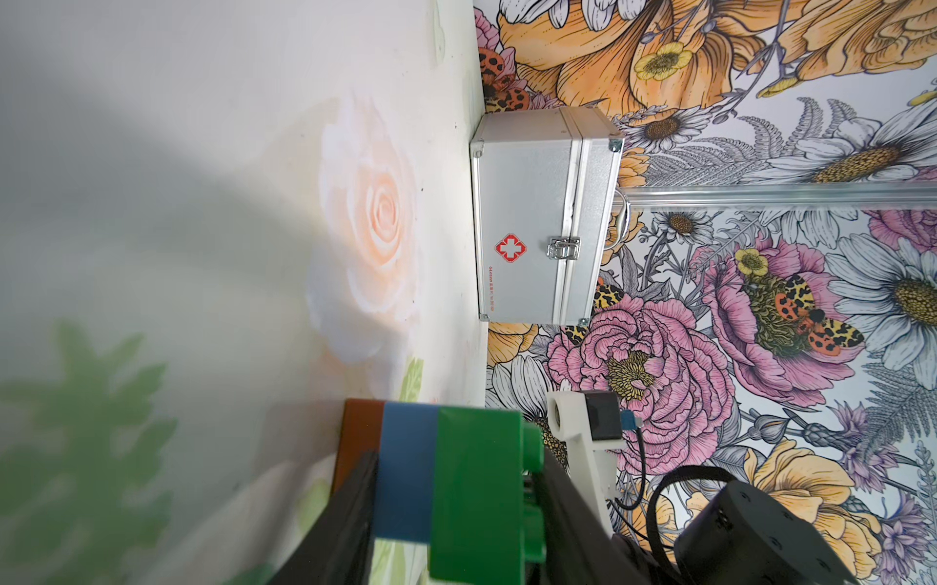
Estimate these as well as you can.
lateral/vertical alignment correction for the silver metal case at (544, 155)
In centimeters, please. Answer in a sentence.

Translate 9.4 cm to the right and 4.3 cm up.

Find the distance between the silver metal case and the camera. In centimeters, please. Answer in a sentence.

It's about 36.0 cm away.

